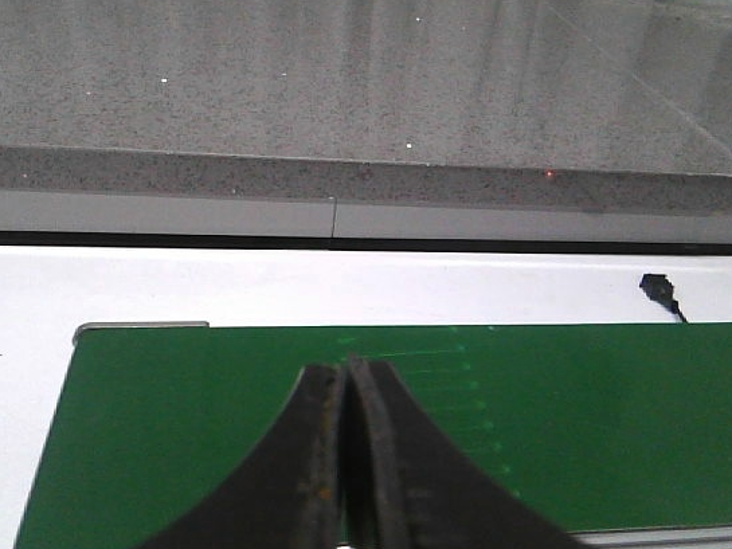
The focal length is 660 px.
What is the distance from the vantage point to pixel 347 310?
55.0 cm

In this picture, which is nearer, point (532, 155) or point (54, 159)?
point (54, 159)

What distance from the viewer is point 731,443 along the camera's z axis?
0.387 meters

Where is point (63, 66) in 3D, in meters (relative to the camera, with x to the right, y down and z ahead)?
(-0.305, -0.210, 0.654)

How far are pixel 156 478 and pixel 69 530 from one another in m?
0.044

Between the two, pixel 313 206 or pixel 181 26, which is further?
pixel 181 26

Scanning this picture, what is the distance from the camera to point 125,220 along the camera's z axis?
22.81 inches

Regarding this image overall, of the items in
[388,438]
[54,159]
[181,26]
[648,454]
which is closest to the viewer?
[388,438]

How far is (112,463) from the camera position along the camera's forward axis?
33.0cm

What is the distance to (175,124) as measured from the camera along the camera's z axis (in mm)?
577

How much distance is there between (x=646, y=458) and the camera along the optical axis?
37.2 centimetres

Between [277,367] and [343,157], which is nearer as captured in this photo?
[277,367]

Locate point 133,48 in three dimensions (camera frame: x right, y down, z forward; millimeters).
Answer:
(-256, -249, 715)

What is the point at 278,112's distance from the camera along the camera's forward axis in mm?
621

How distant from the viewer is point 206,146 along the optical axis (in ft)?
1.797

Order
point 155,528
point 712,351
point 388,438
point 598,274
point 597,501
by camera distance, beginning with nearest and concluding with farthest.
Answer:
1. point 388,438
2. point 155,528
3. point 597,501
4. point 712,351
5. point 598,274

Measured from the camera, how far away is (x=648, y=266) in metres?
0.650

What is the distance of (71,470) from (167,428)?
0.161ft

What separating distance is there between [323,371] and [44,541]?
0.812 ft

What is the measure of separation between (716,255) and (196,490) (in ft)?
1.886

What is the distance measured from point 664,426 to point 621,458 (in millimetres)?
42

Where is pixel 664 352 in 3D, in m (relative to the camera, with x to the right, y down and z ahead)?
(0.195, 0.051, 0.444)
